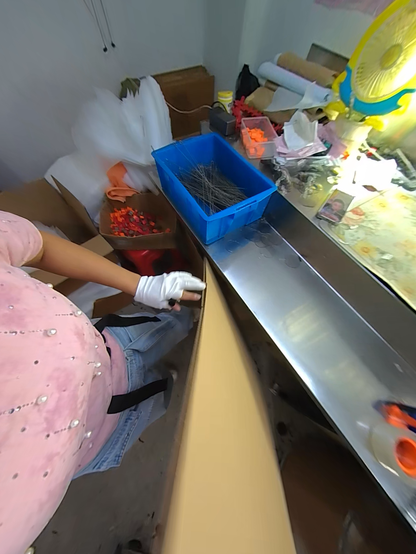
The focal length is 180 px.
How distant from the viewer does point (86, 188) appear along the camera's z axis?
3.191 feet

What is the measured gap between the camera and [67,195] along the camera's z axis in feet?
2.791

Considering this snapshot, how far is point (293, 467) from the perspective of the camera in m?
0.952

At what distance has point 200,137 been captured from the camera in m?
0.715

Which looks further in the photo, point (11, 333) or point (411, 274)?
point (411, 274)

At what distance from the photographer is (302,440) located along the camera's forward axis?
39.75 inches

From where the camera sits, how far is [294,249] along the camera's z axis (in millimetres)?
692

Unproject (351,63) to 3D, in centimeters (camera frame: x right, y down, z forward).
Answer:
(54.3, -81.2, 66.8)

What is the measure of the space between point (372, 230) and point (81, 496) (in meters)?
1.871

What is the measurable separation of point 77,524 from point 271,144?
2030mm

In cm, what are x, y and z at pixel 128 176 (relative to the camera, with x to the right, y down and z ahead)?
(-41.6, -52.8, 92.5)

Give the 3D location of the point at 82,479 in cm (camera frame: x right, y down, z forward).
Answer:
(-72.8, 117.1, 101.7)

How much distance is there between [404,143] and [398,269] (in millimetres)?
821

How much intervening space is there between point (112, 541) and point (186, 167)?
1.757 meters

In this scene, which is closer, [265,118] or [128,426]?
[128,426]

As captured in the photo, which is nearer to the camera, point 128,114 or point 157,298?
point 157,298

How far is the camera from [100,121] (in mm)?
797

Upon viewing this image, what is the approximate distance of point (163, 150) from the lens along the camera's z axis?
69.9 centimetres

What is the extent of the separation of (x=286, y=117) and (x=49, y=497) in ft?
3.893

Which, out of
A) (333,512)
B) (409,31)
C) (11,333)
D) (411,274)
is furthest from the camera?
(333,512)

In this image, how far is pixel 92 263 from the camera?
1.223 ft

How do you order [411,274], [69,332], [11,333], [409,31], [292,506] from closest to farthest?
[11,333] < [69,332] < [411,274] < [409,31] < [292,506]

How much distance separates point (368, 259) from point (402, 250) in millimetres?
123
